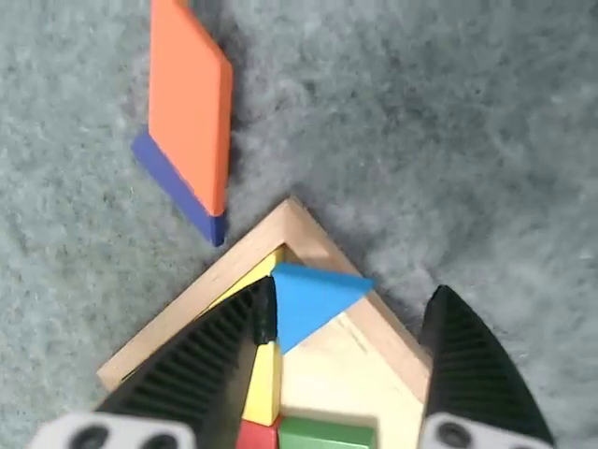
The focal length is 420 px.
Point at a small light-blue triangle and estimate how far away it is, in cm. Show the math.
Position in the image: (312, 295)
Edge pixels: (289, 264), (329, 320)
Span in pixels = √((329 - 289)² + (320 - 264)²) = 69 px
Actual span ≈ 2.3 cm
Distance from the camera = focal length × actual span / span in pixels = 420 × 2.3 / 69 = 14.0 cm
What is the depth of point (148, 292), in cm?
19.3
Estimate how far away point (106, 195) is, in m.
0.19
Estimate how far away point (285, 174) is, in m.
0.15
